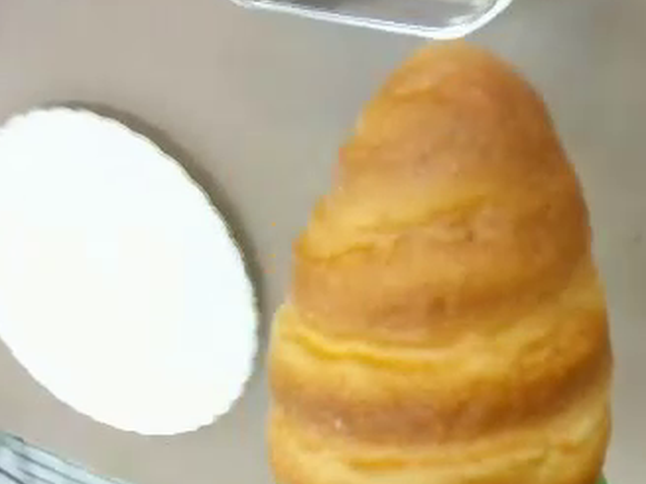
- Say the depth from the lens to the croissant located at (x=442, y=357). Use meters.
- 0.093 meters
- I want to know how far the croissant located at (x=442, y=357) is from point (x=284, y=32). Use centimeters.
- 26.2 centimeters
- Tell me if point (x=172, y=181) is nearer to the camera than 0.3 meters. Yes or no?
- no
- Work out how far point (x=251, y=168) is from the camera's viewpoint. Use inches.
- 14.3 inches
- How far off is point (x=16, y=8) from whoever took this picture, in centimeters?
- 37.6 centimeters
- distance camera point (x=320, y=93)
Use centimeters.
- 33.3 centimeters
